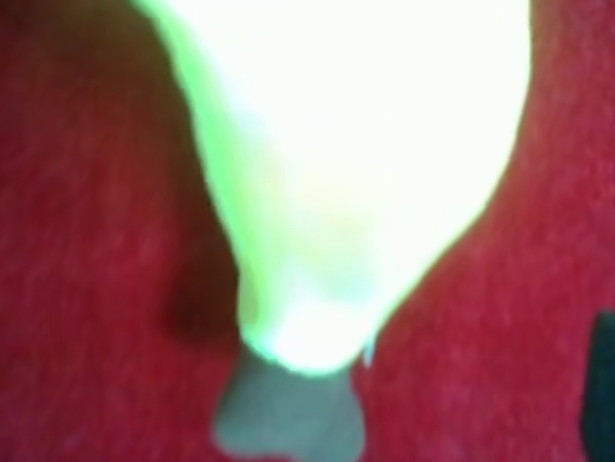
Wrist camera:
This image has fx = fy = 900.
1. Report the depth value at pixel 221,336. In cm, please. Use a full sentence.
Pixel 221,336 sits 15.6 cm from the camera.
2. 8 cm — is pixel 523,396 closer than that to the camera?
No
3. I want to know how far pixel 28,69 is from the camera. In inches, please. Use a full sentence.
Pixel 28,69 lies at roughly 5.3 in from the camera.
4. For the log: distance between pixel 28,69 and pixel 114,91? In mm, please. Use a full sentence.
From pixel 28,69 to pixel 114,91 it is 13 mm.
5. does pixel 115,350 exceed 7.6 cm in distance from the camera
Yes
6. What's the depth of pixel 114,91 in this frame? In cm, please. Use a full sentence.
From the lens, pixel 114,91 is about 13.6 cm away.
